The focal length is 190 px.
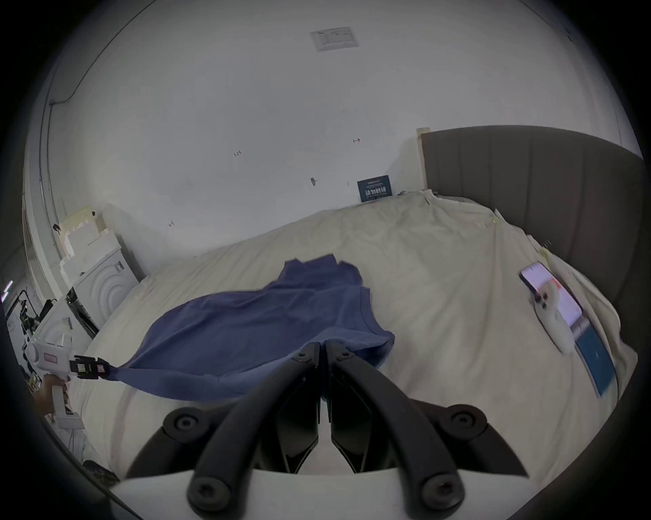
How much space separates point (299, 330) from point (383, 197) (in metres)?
0.895

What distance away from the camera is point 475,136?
1.306 ft

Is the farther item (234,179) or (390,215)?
(234,179)

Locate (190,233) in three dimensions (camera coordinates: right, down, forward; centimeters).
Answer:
(-89.1, -17.6, 105.2)

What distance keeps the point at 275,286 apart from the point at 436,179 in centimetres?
80.7

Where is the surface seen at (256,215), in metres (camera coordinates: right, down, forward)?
(-0.391, -0.255, 1.025)

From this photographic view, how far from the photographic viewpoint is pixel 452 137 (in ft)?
1.692

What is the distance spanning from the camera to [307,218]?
98.6cm

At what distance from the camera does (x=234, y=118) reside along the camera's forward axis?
2.481 ft

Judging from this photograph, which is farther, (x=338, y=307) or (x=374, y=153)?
(x=374, y=153)

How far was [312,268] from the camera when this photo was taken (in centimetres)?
49.4

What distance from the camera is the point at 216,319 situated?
1.326 feet

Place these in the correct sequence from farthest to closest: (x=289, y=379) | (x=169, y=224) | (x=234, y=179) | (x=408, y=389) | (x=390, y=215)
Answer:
(x=169, y=224) > (x=234, y=179) > (x=390, y=215) > (x=408, y=389) > (x=289, y=379)

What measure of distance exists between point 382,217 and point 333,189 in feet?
1.300

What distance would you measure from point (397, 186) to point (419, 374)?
0.982 m

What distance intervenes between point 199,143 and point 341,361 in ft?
4.045

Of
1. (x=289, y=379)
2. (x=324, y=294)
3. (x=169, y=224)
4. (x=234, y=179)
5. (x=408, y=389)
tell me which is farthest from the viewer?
(x=169, y=224)

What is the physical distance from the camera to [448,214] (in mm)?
542

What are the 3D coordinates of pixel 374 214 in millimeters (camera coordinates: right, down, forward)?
(197, -186, 747)

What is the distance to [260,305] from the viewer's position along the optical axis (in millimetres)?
416

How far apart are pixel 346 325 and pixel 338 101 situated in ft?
3.300

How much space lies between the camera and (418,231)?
51.6 centimetres
